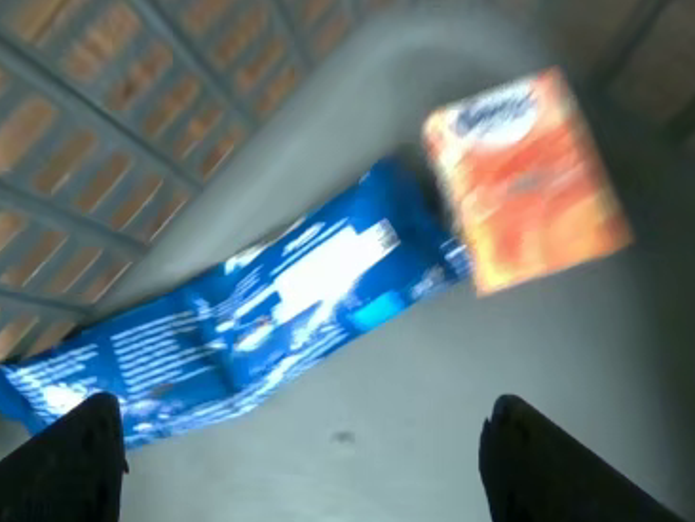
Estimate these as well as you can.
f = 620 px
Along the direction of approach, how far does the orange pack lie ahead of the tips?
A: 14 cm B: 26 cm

A: 14 cm

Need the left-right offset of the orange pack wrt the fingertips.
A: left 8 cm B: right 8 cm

B: right 8 cm

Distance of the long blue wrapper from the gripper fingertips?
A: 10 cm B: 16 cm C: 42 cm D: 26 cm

B: 16 cm

